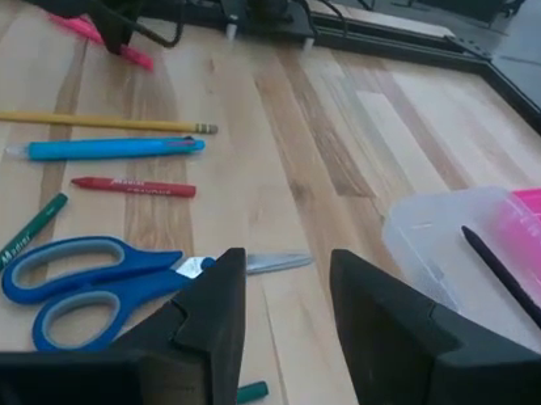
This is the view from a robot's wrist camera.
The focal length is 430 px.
[request] Determine the left-right offset of the green crayon seen at (20, 244) from the fingertips.
[reply] It comes to 0.148 metres to the left.
[request] Determine the left-right offset of the red crayon seen at (132, 186) from the fingertips.
[reply] It comes to 0.096 metres to the left.
[request] Determine the left-right offset of the thin yellow pencil seen at (97, 121) from the fingertips.
[reply] It comes to 0.137 metres to the left.
[request] Determine the left-right offset of the blue pen seen at (106, 148) from the fingertips.
[reply] It comes to 0.120 metres to the left.
